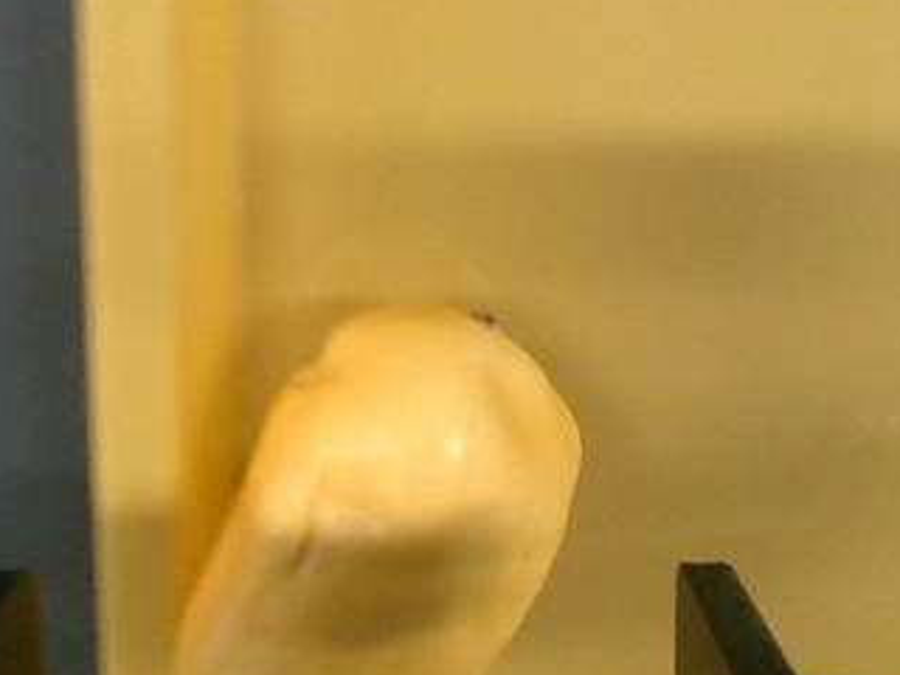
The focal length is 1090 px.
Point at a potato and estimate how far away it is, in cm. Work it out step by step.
Position in the image: (381, 541)
Endpoints: (237, 496), (524, 619)
Apparent size = √((524 − 237)² + (619 − 496)²) = 312 px
Real size ≈ 5.7 cm
Distance = focal length × real size ÷ apparent size = 1090 × 5.7 ÷ 312 = 19.9 cm
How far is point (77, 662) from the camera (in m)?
0.228
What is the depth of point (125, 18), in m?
0.175
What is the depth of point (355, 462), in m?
0.185
